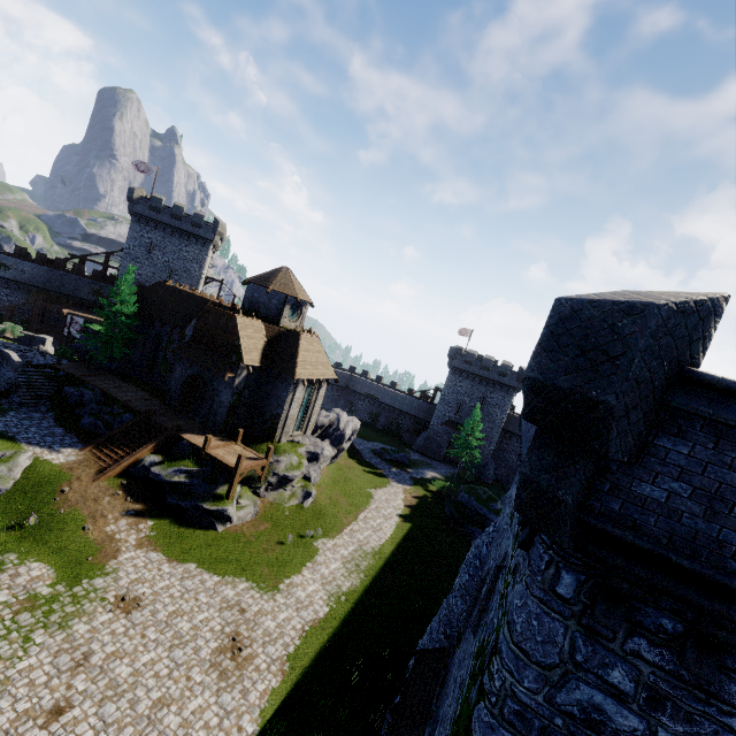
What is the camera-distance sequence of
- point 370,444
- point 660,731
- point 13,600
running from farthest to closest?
point 370,444 → point 13,600 → point 660,731

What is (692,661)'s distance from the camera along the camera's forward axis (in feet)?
14.6

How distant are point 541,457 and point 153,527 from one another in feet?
78.1

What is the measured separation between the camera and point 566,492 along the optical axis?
182 inches

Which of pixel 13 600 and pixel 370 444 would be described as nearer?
pixel 13 600

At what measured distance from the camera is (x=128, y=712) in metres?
12.9

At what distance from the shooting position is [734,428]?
4.10 metres

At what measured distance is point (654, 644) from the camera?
4727 millimetres

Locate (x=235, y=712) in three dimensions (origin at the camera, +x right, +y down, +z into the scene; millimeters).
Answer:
(-5050, 13096, 13992)

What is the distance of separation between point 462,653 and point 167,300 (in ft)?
120

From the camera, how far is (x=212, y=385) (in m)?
28.1

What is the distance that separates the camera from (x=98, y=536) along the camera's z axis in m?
19.7

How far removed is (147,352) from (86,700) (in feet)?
93.4

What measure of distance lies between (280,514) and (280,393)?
9037mm

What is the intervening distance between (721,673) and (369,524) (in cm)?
2800

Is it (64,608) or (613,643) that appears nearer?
(613,643)

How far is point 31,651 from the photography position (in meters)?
13.7

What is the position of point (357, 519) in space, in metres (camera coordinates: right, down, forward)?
(-0.91, 12.58, 30.62)

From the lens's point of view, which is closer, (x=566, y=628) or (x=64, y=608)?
(x=566, y=628)

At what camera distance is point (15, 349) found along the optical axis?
32031mm

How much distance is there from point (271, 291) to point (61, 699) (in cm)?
2545

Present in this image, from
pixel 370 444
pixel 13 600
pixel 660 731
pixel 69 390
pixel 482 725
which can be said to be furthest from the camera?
pixel 370 444

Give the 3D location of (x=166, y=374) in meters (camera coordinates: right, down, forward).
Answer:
(-18.72, 0.59, 34.12)
